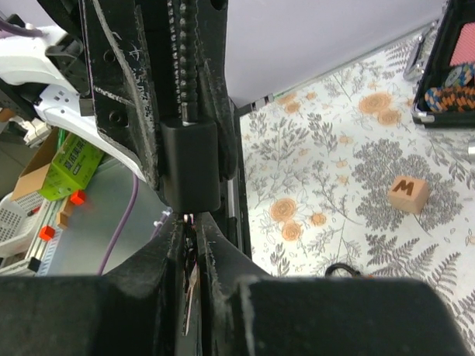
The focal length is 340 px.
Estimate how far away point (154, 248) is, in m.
0.096
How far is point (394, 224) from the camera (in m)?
0.387
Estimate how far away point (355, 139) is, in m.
0.492
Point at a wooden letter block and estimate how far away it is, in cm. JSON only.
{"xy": [410, 189], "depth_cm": 37.0}
